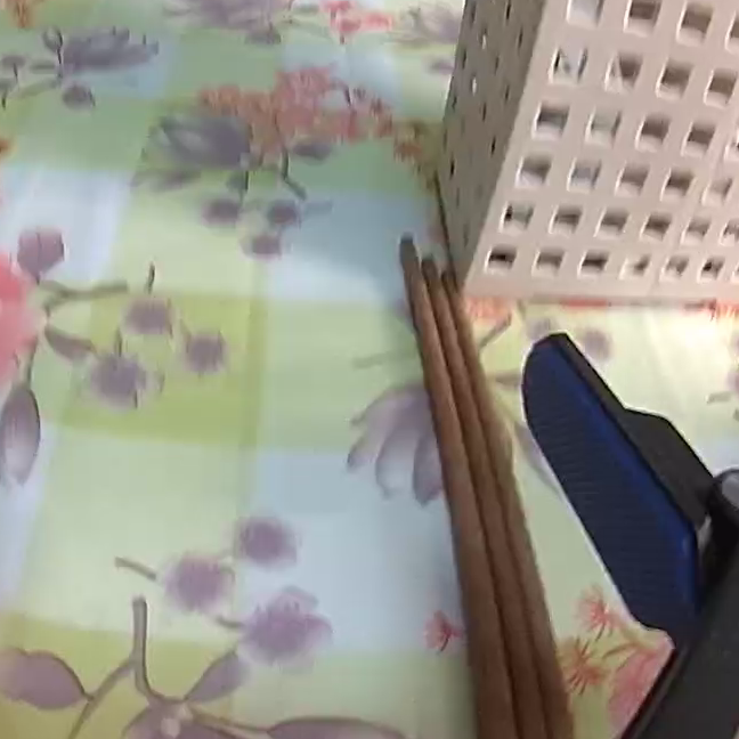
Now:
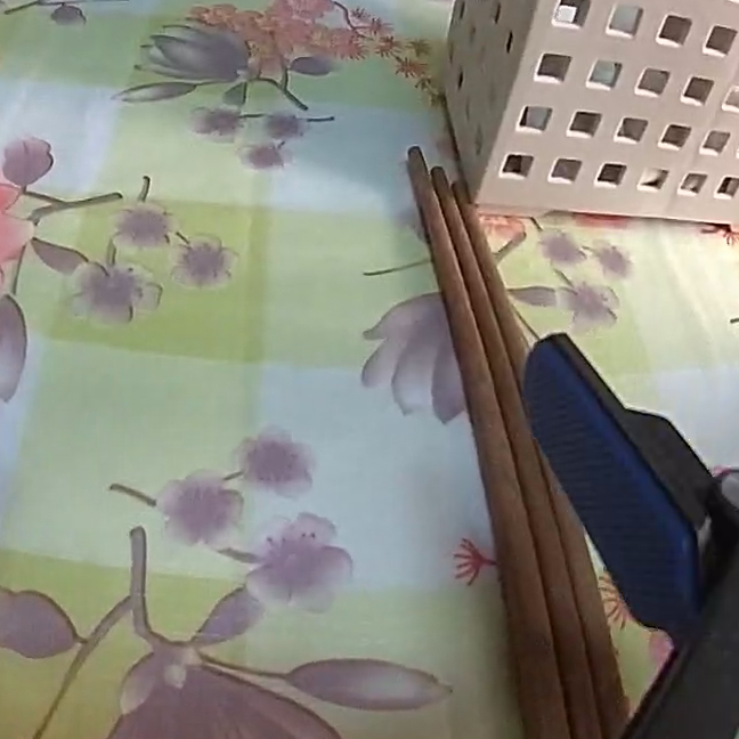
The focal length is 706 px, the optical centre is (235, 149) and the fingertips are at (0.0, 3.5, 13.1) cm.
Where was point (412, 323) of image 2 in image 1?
[397, 411]
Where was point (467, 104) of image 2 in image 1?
[457, 194]
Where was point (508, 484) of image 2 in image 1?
[478, 561]
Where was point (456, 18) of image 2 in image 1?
[449, 107]
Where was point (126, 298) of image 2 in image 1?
[131, 386]
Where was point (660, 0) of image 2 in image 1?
[640, 102]
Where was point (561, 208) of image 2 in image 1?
[546, 294]
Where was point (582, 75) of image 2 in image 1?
[562, 176]
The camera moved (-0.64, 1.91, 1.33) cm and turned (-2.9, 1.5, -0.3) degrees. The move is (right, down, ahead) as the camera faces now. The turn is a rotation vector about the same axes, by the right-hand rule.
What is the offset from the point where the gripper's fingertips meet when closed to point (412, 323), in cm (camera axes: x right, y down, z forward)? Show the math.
Same point in image 1: (397, 411)
Lens distortion: too large to triangulate
Depth ≈ 18.5 cm
Right of the camera ≈ 4.9 cm
Down from the camera ≈ 4.8 cm
Offset = (right, down, depth) - fingertips = (4.9, 4.8, 18.5) - (0.0, 3.5, 13.1) = (4.9, 1.3, 5.4) cm
Would closing now pinch that exact spot? no
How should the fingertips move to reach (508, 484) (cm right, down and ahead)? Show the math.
Same point in image 1: (478, 561)
Lens distortion: too large to triangulate
Depth ≈ 14.2 cm
Right of the camera ≈ 6.3 cm
Down from the camera ≈ 7.8 cm
Offset = (right, down, depth) - fingertips = (6.3, 7.8, 14.2) - (0.0, 3.5, 13.1) = (6.3, 4.3, 1.1) cm
Would closing now pinch that exact spot? no
